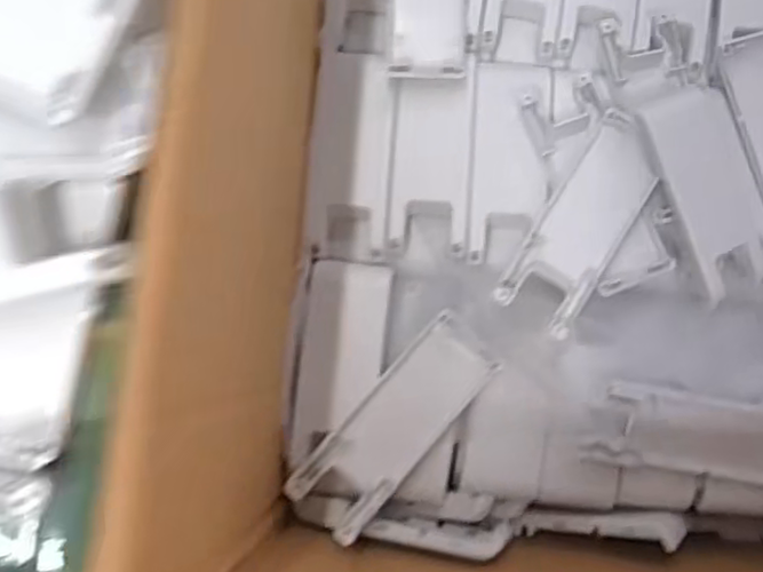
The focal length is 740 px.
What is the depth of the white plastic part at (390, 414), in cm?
34.1
